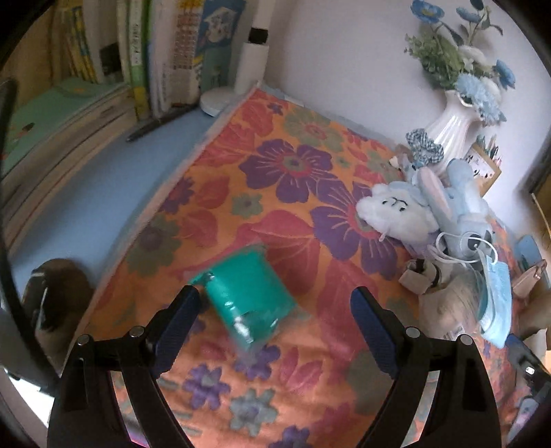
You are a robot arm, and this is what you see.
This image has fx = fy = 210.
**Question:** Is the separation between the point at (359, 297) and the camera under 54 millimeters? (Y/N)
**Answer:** N

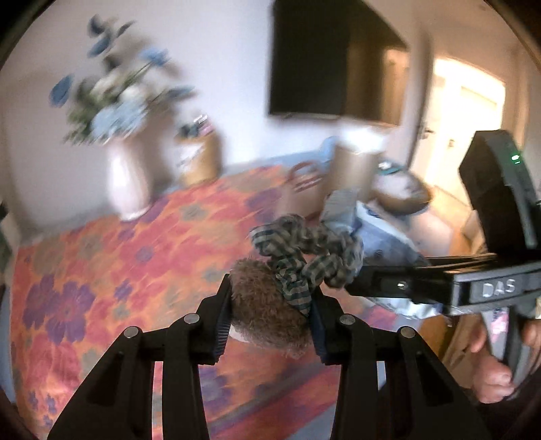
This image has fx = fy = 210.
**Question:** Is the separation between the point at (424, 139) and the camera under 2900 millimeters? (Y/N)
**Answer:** Y

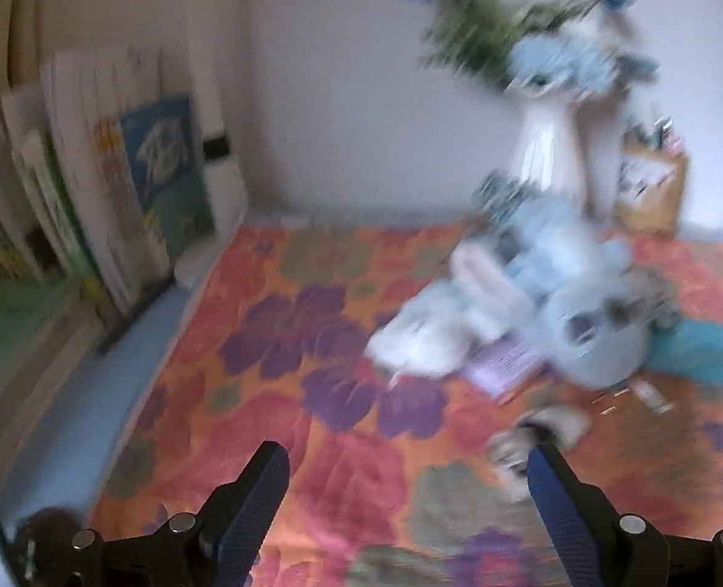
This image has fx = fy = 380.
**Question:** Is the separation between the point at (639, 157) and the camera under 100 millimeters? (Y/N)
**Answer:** N

